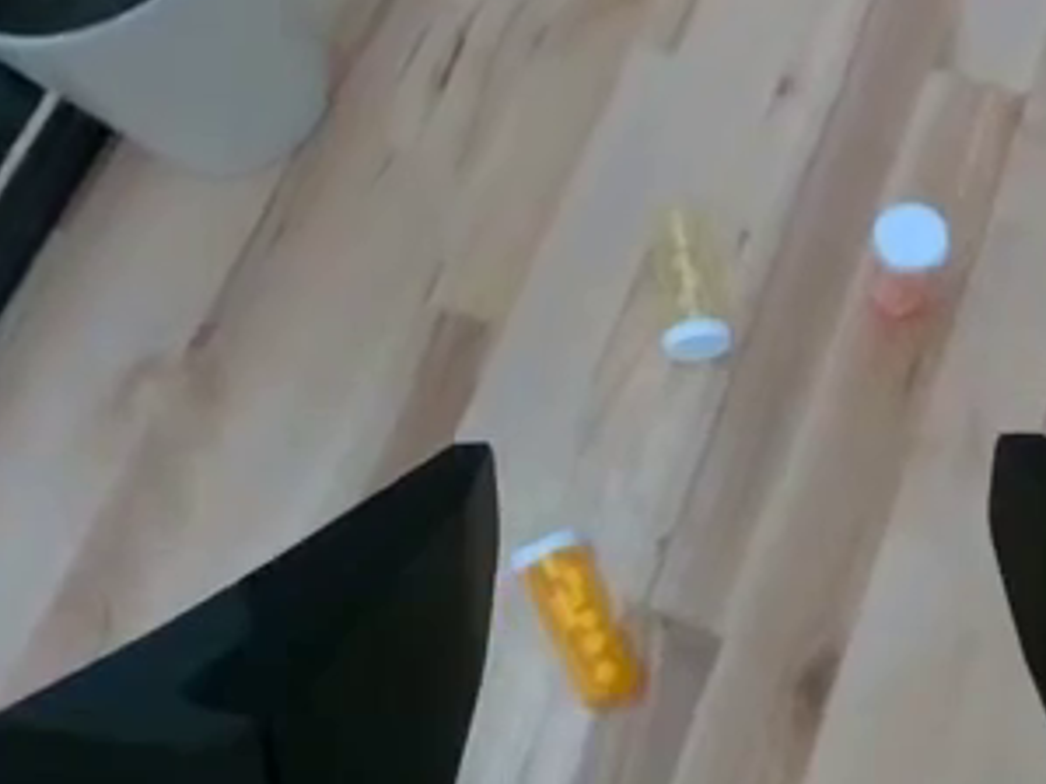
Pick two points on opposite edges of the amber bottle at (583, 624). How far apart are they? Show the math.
True size ~ 6.8 cm
Endpoints: (543, 537), (620, 705)
Size in pixels = sqrt((620 - 543)**2 + (705 - 537)**2) = 185 px
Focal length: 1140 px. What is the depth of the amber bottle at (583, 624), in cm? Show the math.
Depth = focal length * true size / size in pixels = 1140 * 6.8 / 185 = 41.9 cm
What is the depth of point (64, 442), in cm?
49.3
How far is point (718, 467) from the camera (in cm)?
45.5
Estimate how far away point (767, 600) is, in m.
0.433
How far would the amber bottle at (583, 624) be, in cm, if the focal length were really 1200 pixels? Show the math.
Depth = focal length * true size / size in pixels = 1200 * 6.8 / 185 = 44.1 cm
